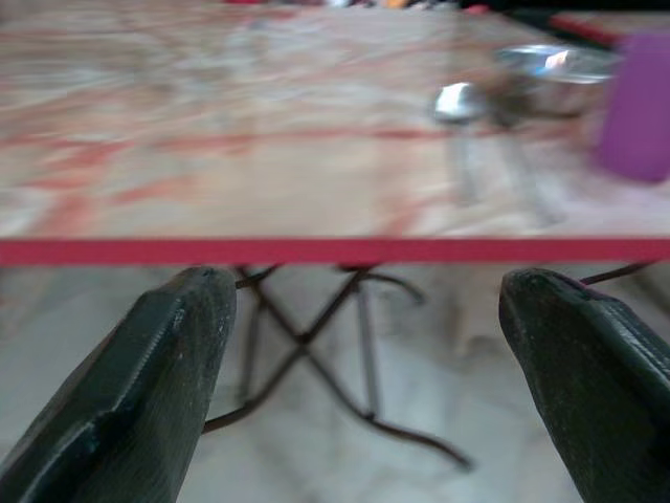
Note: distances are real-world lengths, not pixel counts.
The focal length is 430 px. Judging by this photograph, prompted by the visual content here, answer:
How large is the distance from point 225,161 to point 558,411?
26.1 cm

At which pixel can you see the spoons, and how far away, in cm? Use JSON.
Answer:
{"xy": [462, 105], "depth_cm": 37.3}

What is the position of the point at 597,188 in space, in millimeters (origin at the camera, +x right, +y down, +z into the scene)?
(174, -39, 282)

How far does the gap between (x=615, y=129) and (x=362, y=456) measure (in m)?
0.781

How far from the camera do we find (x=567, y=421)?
7.5cm

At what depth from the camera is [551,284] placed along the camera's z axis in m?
0.084

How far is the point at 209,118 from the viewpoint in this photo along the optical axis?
1.170 feet

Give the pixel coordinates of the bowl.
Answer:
(551, 79)

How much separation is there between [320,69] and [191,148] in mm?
249

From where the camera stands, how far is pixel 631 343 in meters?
0.064

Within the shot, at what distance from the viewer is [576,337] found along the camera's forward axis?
73mm

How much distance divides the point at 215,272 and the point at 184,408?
0.031 metres

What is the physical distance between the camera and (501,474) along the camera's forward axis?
846 mm

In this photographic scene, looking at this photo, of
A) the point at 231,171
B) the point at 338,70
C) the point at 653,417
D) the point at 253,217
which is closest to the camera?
the point at 653,417

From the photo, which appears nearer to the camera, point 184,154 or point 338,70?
point 184,154

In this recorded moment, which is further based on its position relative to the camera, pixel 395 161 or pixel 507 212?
pixel 395 161

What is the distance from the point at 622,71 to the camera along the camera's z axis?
280 millimetres

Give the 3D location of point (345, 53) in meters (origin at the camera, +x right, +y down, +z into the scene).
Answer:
(0.013, -0.259, 0.571)

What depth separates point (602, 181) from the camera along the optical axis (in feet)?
0.956
